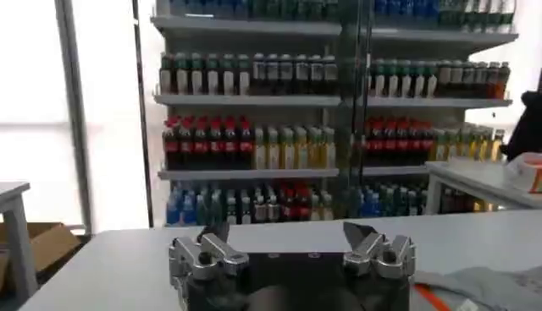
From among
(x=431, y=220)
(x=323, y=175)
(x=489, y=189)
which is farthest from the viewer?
(x=323, y=175)

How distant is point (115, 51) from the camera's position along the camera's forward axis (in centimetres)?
177.6

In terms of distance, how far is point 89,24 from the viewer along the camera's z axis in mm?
1733

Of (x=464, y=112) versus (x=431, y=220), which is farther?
(x=464, y=112)

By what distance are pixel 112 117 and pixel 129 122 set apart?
119mm

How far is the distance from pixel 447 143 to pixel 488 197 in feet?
1.84

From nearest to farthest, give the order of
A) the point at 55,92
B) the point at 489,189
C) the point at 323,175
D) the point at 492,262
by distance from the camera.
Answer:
the point at 492,262 → the point at 489,189 → the point at 323,175 → the point at 55,92

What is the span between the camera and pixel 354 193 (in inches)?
53.48

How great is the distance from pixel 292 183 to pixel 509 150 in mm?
1073

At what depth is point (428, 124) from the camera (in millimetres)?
1535

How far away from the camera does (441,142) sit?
4.954 feet

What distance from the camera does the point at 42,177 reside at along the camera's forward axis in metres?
1.90

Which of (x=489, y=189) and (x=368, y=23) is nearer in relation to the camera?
(x=489, y=189)

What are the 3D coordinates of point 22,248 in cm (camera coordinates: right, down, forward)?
(-84.1, 30.3, 93.6)

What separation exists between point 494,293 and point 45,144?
2368mm

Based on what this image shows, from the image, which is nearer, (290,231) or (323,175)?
(290,231)

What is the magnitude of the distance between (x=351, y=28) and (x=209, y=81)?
0.70m

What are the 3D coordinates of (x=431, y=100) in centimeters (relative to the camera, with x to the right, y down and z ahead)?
(84.0, -30.6, 146.3)

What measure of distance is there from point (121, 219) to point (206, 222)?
95.6cm

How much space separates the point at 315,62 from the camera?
54.60 inches

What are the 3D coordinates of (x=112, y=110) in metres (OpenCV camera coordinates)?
(-1.060, -0.324, 1.843)

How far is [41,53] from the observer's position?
174.9 cm

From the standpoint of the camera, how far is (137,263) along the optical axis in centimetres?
48.1
